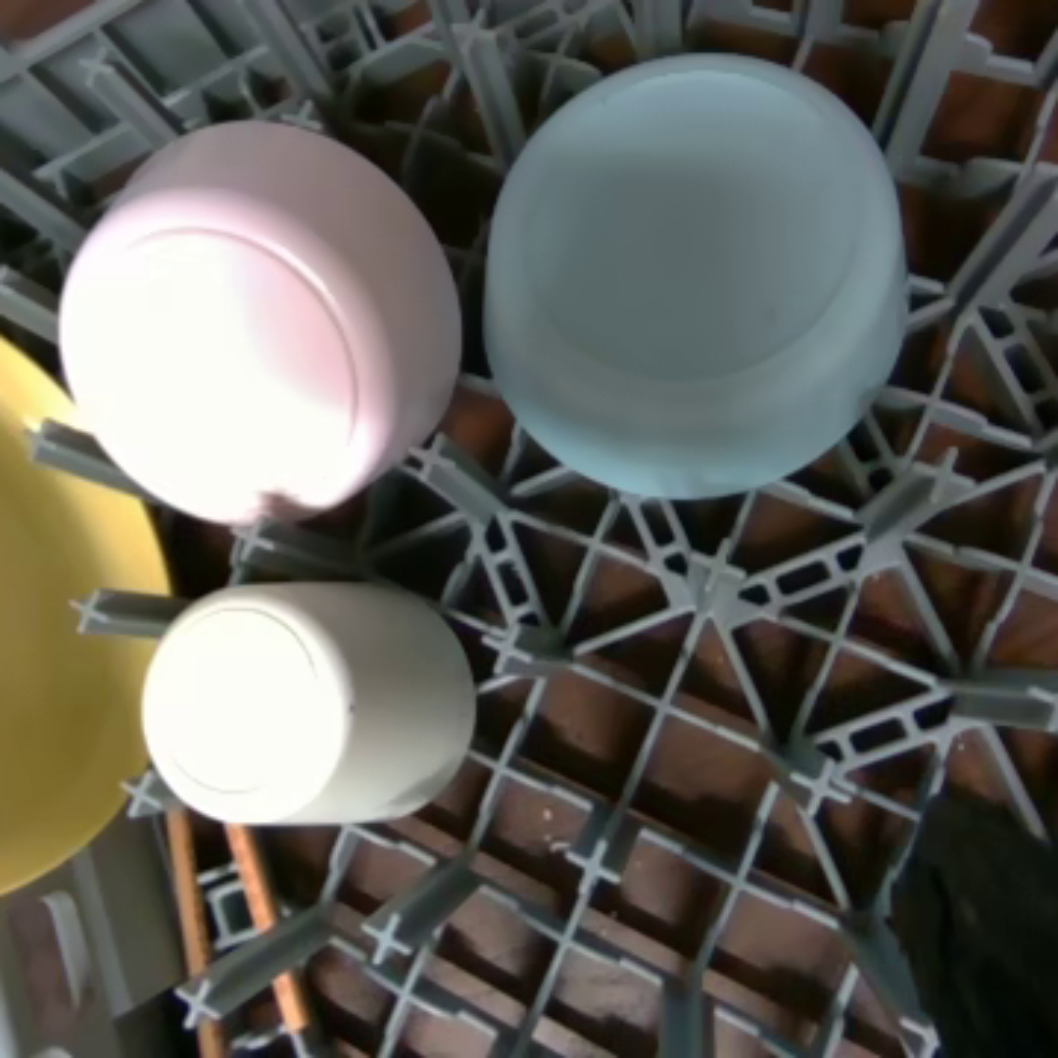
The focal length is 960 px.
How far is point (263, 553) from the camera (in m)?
0.271
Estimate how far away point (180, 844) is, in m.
0.314
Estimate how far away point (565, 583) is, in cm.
30.8
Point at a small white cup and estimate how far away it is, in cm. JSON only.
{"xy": [310, 695], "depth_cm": 22.6}
